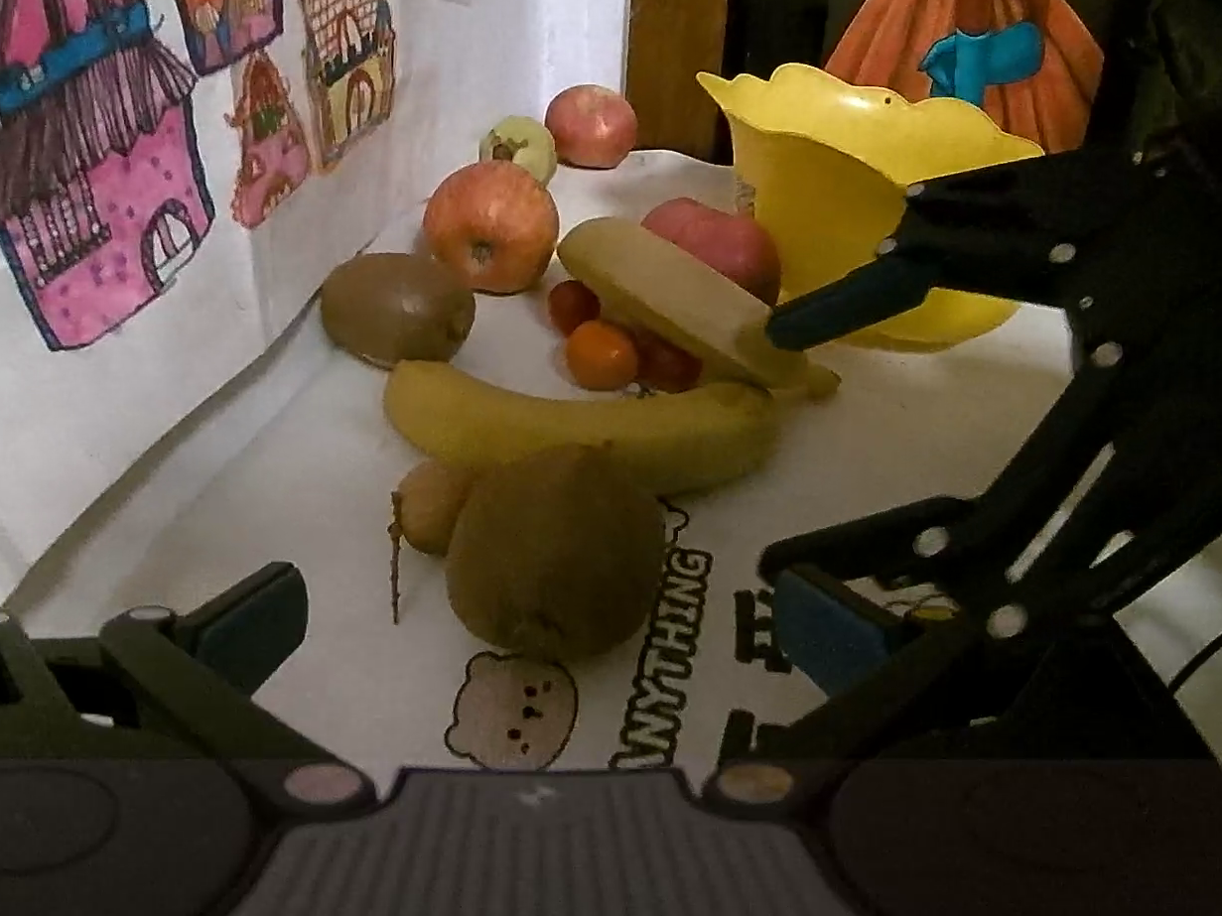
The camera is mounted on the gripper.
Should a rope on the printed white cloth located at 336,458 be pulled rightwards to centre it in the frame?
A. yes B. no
A

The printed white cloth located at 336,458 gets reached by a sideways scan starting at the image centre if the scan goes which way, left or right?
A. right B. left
B

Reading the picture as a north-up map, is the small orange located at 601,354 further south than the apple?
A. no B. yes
B

